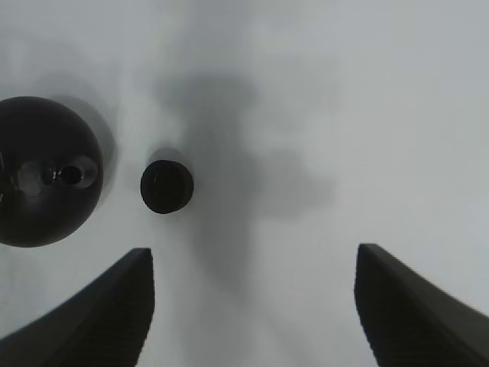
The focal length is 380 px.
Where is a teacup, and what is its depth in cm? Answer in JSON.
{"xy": [166, 186], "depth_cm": 32.2}
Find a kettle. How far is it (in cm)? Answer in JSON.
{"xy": [42, 172], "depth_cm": 29.3}
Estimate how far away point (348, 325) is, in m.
0.31
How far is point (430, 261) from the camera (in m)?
0.29
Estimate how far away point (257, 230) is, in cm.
33.5
